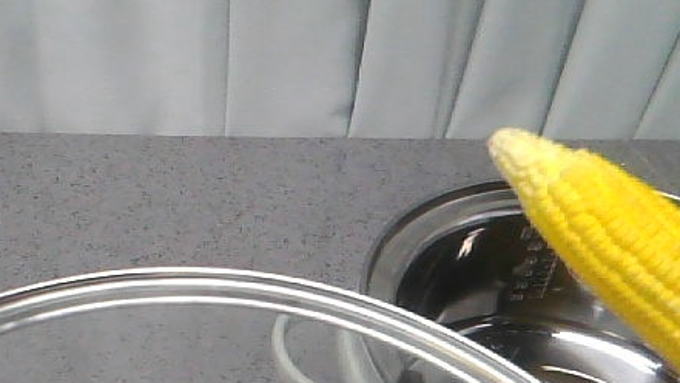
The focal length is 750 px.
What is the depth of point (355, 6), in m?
0.630
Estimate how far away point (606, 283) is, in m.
0.281
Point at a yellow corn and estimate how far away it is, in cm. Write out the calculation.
Location: (676, 280)
Edge pixels: (591, 288), (668, 201)
Span in the image = √((668 - 591)² + (288 - 201)²) = 116 px
Real span ≈ 4.1 cm
Distance = focal length · real span / span in the image = 750 · 4.1 / 116 = 26.5 cm
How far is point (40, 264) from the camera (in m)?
0.543
